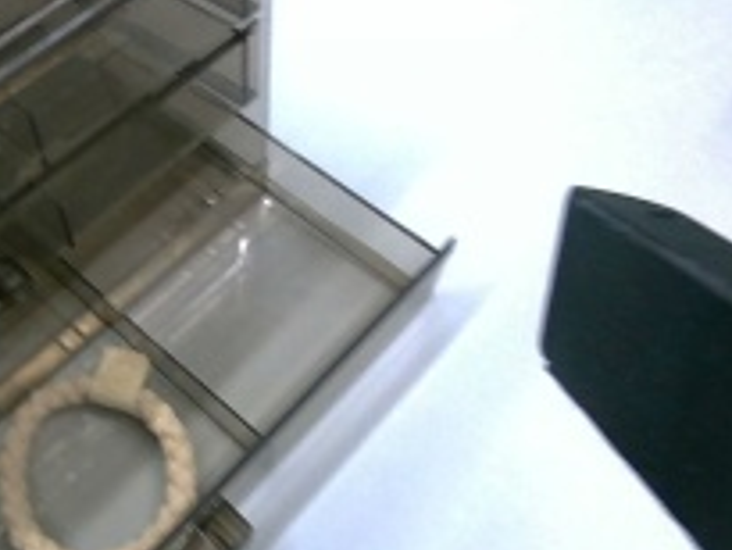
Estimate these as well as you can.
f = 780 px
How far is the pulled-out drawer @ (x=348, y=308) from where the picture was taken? 250 mm
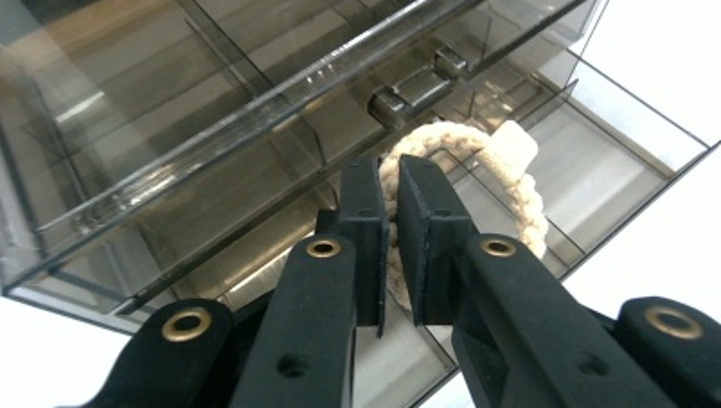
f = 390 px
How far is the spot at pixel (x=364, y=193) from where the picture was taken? 91 mm
